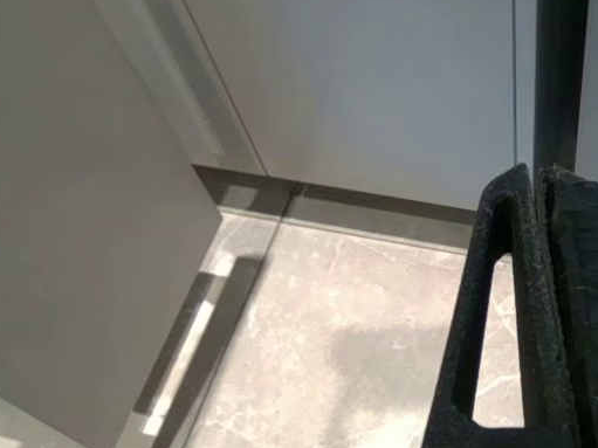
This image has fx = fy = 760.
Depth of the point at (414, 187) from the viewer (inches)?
33.4 inches
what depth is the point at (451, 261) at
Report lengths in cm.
93.4 centimeters
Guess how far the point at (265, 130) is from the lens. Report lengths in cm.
86.2 centimeters
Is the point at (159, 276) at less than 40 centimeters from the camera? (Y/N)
N
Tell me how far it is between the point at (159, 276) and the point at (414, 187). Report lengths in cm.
28.8 centimeters
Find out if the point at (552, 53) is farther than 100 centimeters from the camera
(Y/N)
N
